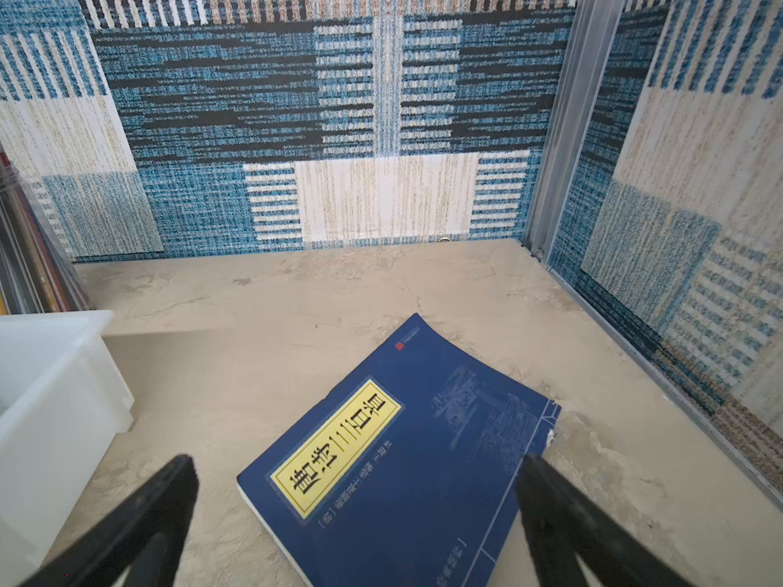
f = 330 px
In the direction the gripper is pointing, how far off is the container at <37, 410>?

Roughly 0.066 m

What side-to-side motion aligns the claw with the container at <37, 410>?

Left: 0.163 m

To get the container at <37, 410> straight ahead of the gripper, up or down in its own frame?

Down

